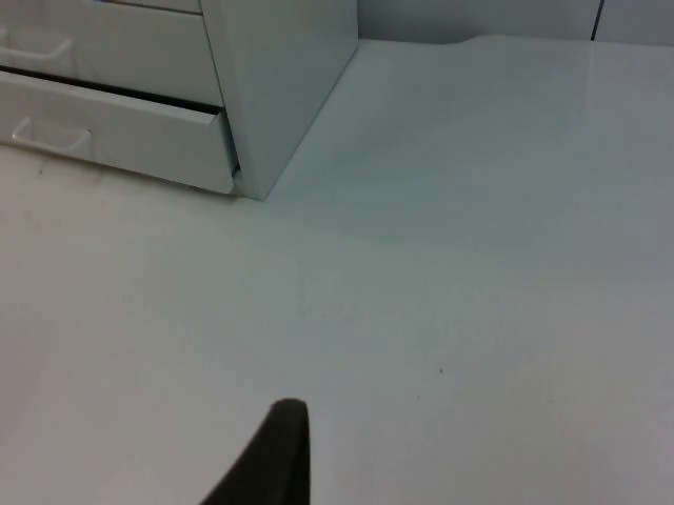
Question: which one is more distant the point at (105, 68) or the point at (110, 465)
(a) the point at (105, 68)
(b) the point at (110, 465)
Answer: a

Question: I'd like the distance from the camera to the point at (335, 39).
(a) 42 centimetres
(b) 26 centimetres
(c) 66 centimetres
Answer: c

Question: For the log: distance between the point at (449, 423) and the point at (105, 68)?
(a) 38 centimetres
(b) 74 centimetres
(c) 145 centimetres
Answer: a

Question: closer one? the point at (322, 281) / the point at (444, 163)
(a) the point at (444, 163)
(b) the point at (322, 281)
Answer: b

